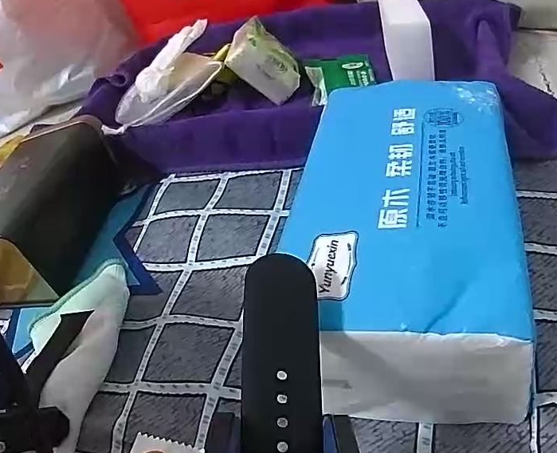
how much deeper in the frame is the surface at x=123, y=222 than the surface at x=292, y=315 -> 18.3 cm
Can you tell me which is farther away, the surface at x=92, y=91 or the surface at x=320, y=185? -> The surface at x=92, y=91
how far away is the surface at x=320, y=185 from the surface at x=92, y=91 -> 32.6 cm
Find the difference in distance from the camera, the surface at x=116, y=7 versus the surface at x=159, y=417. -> 35.5 cm
